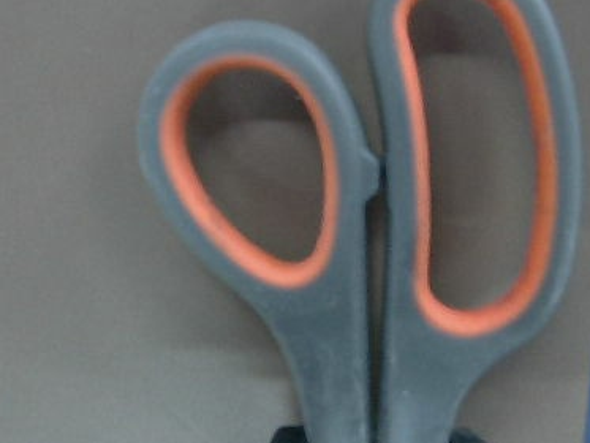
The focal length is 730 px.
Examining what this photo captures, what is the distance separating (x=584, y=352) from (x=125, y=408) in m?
0.10

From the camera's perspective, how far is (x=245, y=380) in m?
0.16

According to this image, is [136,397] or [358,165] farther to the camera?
[136,397]

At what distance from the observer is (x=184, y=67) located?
0.456 ft

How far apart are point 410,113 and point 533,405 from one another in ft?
0.22

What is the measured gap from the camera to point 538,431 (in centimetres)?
15.6

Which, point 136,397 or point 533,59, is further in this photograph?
point 136,397

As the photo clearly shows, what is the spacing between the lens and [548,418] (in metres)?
0.15

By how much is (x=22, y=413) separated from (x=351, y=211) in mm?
84

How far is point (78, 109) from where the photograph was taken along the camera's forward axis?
0.483 feet

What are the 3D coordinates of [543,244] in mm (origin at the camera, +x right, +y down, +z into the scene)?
(49, 5, 144)

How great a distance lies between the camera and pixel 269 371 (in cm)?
15.6

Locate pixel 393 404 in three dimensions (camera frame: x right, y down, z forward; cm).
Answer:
(1.9, 3.6, 14.4)

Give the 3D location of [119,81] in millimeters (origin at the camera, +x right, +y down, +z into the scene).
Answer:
(-35, -28, 146)

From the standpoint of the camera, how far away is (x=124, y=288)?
15.4cm

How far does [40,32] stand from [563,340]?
123mm

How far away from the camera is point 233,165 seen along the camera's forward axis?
0.480 ft

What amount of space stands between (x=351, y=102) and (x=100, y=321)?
7.0 cm

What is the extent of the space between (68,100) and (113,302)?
4.2 centimetres

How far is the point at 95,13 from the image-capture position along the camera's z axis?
14.3 centimetres

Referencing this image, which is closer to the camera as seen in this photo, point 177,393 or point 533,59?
point 533,59
